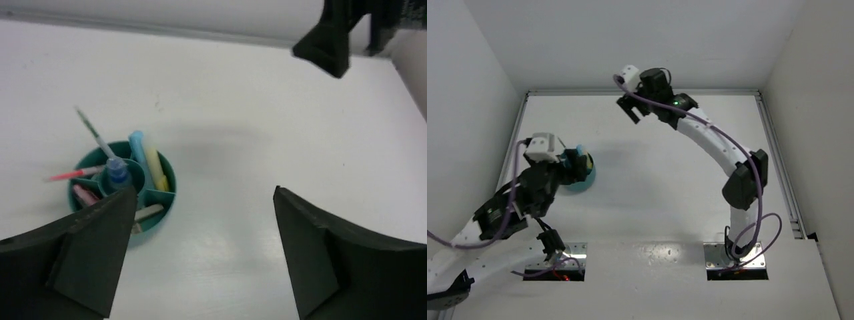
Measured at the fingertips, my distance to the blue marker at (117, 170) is 0.20 m.
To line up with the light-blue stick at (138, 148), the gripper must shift left.
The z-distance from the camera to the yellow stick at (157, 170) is 0.39 m.
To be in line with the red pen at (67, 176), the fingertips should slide 0.19 m to the left.
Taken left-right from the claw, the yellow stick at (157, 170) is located 0.08 m to the left.
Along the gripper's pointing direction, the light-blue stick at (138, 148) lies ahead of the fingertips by 0.18 m.
